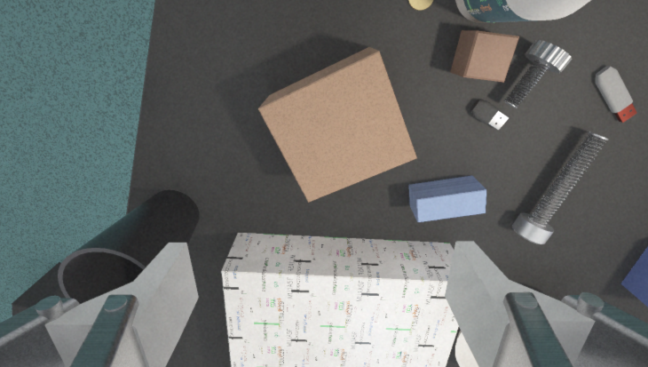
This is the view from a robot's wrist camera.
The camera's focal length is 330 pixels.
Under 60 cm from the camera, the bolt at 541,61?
yes
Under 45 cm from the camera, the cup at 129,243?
yes
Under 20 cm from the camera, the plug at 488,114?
no
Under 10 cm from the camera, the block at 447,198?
no
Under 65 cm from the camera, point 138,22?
no
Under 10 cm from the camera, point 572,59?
no
